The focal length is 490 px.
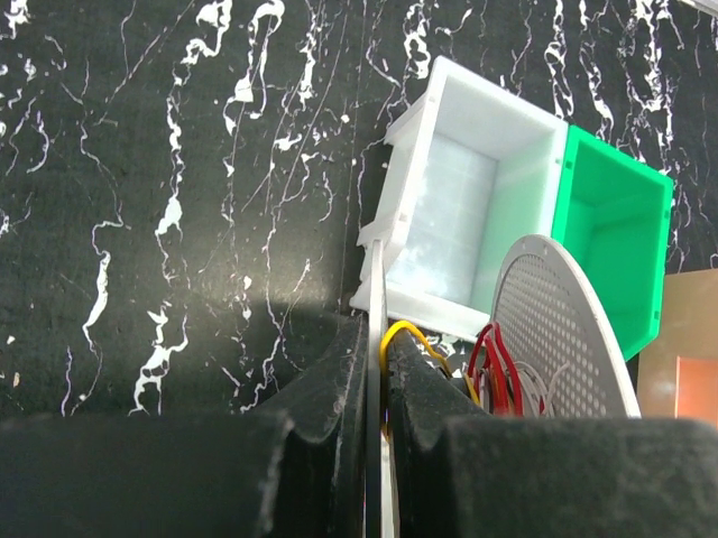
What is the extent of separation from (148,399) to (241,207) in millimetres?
143

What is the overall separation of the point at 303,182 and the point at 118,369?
0.595 ft

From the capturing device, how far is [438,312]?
35.1cm

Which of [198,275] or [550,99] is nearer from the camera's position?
[198,275]

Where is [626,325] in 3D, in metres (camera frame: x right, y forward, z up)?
(0.226, 0.395, -0.048)

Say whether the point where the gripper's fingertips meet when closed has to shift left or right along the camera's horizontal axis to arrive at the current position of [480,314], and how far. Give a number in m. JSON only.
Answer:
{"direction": "right", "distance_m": 0.086}

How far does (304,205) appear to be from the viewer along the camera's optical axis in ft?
1.219

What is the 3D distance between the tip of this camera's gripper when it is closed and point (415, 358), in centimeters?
4.1

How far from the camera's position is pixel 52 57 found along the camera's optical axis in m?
0.326

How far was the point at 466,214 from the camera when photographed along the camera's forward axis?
418mm

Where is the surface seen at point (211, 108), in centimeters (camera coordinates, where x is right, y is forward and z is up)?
(-10.6, 35.8, 11.7)

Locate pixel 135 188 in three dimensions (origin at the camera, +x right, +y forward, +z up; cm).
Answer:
(-15.0, 33.3, 5.4)

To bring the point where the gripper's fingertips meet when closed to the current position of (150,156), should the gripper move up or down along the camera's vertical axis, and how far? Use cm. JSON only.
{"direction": "up", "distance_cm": 9.6}

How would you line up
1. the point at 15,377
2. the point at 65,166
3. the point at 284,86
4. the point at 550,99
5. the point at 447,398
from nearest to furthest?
the point at 447,398 → the point at 15,377 → the point at 65,166 → the point at 284,86 → the point at 550,99

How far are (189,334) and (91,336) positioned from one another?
0.190ft

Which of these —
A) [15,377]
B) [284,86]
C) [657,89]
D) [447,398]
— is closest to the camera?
[447,398]

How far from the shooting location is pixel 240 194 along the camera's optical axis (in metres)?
0.357

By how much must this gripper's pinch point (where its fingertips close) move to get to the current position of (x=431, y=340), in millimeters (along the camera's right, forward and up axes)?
(54, 244, -39)

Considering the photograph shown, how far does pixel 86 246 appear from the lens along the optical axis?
12.55 inches

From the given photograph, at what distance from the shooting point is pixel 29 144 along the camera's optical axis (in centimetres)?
31.6

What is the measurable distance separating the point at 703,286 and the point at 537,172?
205 millimetres

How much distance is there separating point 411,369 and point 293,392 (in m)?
0.026

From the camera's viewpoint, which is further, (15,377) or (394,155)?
(394,155)

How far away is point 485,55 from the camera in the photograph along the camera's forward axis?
0.451 m

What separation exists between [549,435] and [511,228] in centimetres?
37.2

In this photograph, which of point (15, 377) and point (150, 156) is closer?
point (15, 377)

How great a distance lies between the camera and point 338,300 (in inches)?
14.62
